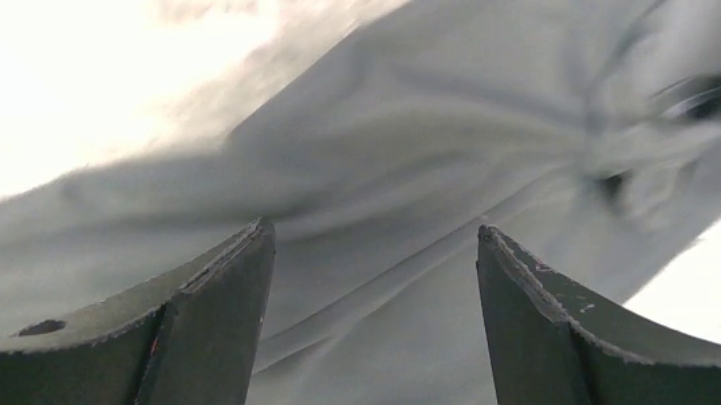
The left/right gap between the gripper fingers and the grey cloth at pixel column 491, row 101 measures 5.1 centimetres right.
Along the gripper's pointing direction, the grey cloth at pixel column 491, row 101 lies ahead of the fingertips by 10.6 centimetres.
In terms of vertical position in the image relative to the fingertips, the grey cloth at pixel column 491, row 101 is further up.
